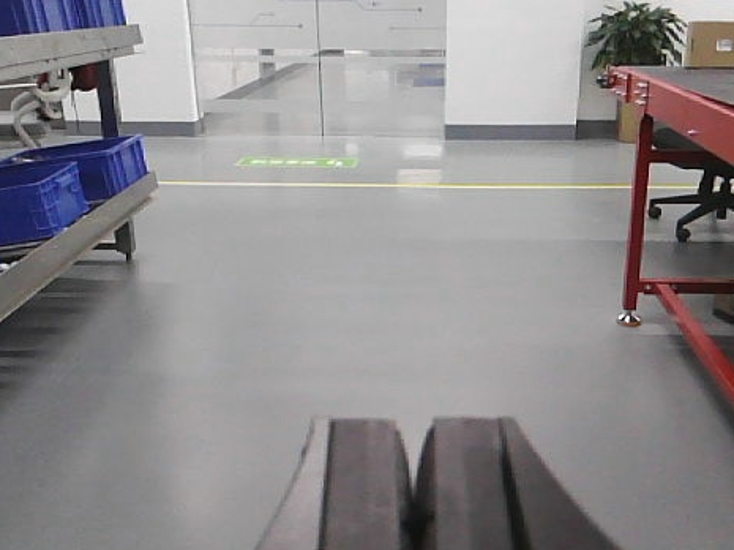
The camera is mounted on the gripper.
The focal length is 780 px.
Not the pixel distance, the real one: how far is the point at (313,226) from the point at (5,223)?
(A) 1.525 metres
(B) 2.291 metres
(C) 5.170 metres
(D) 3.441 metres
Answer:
(A) 1.525 metres
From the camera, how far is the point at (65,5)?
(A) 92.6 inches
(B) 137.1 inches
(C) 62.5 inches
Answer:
(A) 92.6 inches
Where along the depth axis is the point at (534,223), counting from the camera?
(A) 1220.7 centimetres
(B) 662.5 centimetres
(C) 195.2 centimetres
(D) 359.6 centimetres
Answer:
(D) 359.6 centimetres
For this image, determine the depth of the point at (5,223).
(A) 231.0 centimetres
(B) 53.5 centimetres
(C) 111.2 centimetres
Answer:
(A) 231.0 centimetres
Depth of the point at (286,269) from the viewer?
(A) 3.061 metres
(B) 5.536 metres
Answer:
(A) 3.061 metres
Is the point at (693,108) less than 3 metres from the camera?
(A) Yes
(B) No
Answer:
(A) Yes
